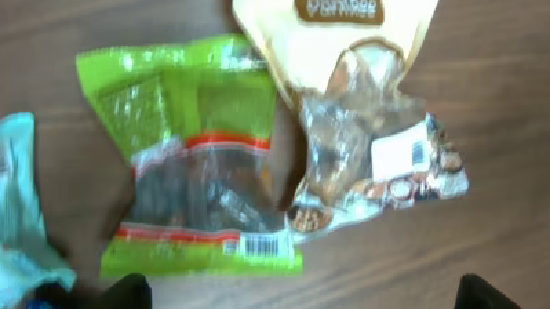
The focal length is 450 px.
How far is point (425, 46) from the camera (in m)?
0.377
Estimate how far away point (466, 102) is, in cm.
39.4
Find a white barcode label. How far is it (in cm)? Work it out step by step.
Pixel: (400, 151)
Opposite edges: (370, 159), (428, 144)
Apparent size = sqrt((428 - 370)^2 + (159 - 144)^2) = 60 px
Physical size ≈ 4.9 cm
Depth = focal length * physical size / apparent size = 450 * 4.9 / 60 = 36.8 cm
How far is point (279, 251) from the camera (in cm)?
31.1
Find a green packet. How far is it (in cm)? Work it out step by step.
Pixel: (179, 97)
Opposite edges: (175, 44), (201, 270)
Apparent size = sqrt((201 - 175)^2 + (270 - 44)^2) = 227 px
Physical size ≈ 15.7 cm
Depth = focal length * physical size / apparent size = 450 * 15.7 / 227 = 31.1 cm
